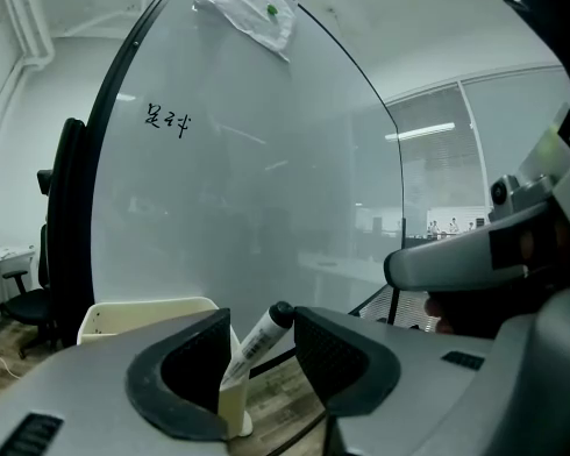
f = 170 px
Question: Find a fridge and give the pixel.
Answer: Not found.

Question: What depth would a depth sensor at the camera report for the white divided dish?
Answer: White divided dish not visible.

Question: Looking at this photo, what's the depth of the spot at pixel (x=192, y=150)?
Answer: 163 mm.

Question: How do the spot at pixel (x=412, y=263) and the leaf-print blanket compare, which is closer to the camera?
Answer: Leaf-print blanket not found.

